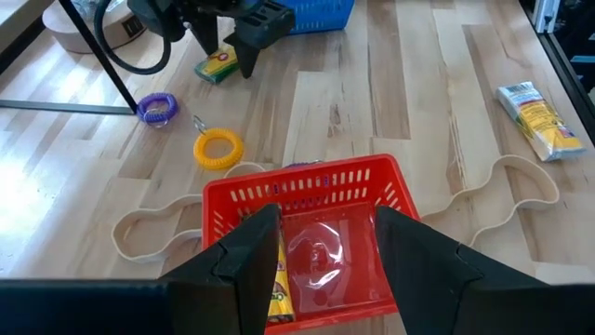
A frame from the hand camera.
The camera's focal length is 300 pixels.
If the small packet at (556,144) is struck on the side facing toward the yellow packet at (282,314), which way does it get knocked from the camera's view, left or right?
Right
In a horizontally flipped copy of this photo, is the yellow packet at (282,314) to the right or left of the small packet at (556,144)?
Right
